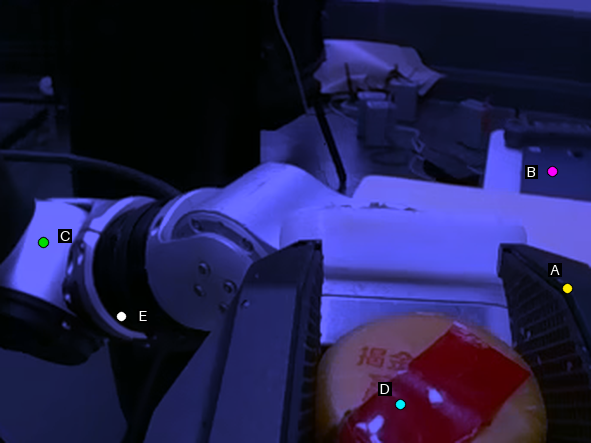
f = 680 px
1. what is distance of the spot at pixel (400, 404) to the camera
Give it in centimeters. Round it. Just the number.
8
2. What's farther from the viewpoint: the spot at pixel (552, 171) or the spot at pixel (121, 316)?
spot at pixel (552, 171)
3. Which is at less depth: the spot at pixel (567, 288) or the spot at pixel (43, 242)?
spot at pixel (567, 288)
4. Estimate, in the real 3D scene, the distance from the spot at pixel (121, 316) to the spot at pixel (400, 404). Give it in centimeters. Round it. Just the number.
25
